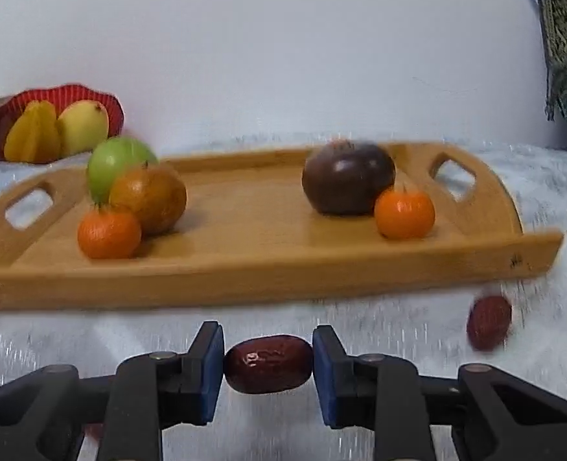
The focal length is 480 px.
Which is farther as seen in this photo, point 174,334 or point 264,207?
point 264,207

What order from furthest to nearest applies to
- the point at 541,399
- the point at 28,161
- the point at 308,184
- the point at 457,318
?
the point at 28,161 > the point at 308,184 > the point at 457,318 > the point at 541,399

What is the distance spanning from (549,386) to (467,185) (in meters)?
0.23

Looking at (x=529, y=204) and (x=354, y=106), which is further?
(x=354, y=106)

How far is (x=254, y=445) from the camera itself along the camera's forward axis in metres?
0.17

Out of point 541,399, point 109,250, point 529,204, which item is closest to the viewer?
point 541,399

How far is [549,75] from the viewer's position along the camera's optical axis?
0.68 metres

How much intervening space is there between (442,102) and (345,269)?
2.032ft

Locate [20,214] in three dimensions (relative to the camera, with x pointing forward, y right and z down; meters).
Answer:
(0.379, -0.231, -0.013)

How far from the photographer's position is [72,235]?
0.34 metres

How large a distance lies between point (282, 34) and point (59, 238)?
0.54m

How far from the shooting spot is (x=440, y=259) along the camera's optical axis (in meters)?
0.24

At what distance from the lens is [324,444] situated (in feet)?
0.54

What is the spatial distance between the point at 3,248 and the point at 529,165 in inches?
20.80

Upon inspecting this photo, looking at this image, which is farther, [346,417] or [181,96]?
[181,96]

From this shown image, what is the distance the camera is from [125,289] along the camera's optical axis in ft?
0.80

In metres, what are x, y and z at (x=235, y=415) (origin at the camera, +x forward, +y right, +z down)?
(0.182, -0.019, 0.074)

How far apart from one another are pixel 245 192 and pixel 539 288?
0.24 m

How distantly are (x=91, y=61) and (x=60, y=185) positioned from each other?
0.45 m

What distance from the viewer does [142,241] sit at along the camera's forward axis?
0.32 meters

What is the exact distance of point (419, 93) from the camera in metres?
0.76

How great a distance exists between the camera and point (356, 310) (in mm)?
240

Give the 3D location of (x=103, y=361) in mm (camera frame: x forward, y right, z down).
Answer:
(216, -86, 64)
